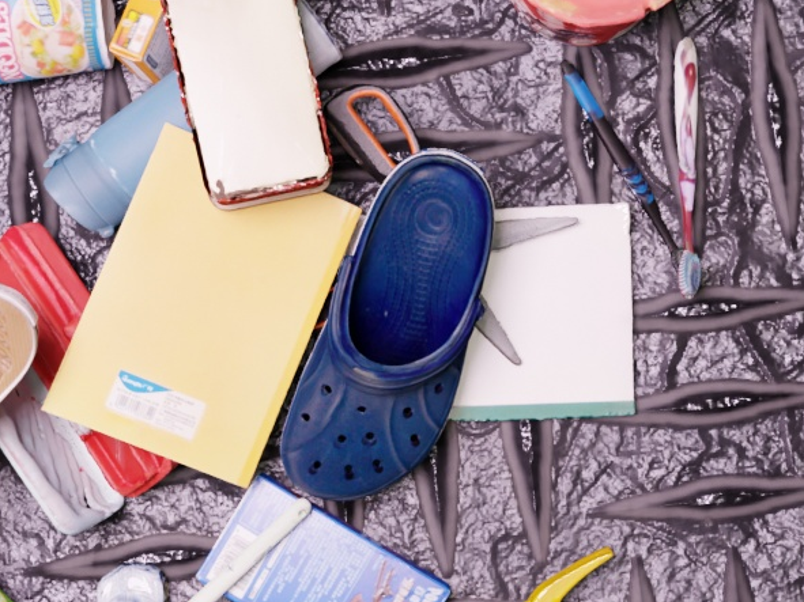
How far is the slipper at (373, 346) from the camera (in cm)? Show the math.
Edge pixels: (458, 153), (329, 499)
True span across the view ~ 24.2 cm
Apparent span = sqrt((458 - 329)**2 + (499 - 153)**2) = 369 px
Focal length ~ 1250 px
Distance = focal length * true span / apparent span = 1250 * 24.2 / 369 = 82.0 cm
